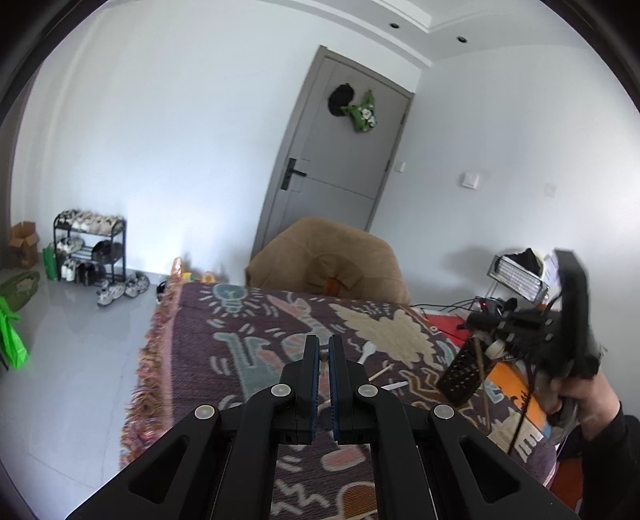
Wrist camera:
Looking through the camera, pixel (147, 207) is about 135.2 centimetres away.
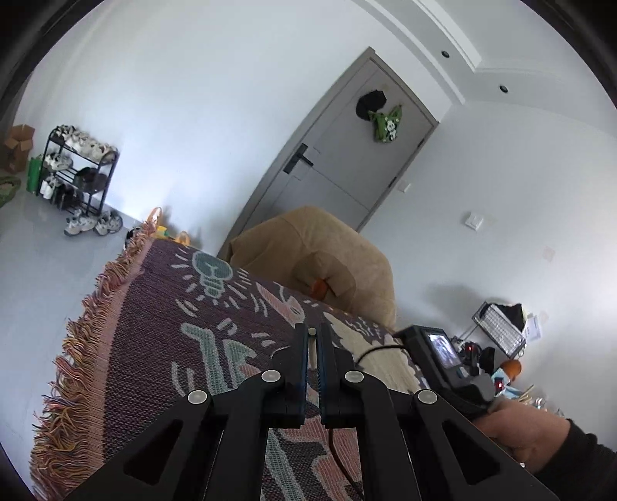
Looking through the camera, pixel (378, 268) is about 76.5 centimetres away.
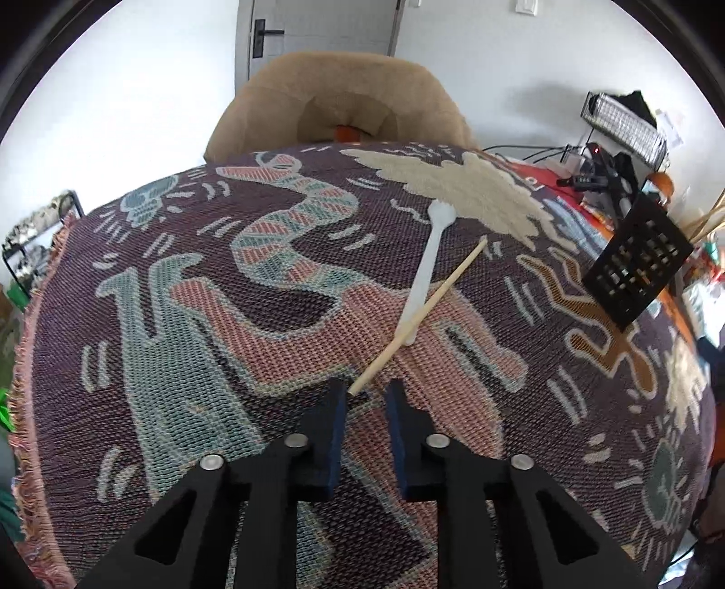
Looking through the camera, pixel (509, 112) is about 73.9 centimetres away.
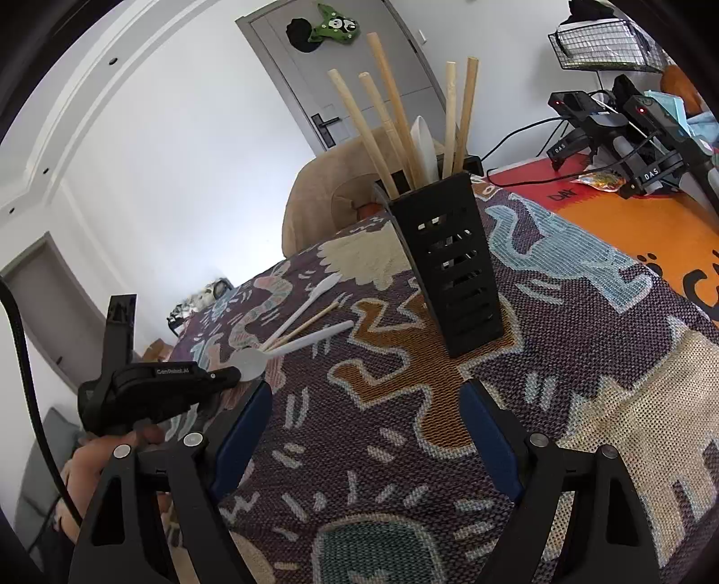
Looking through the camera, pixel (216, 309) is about 53.7 centimetres away.
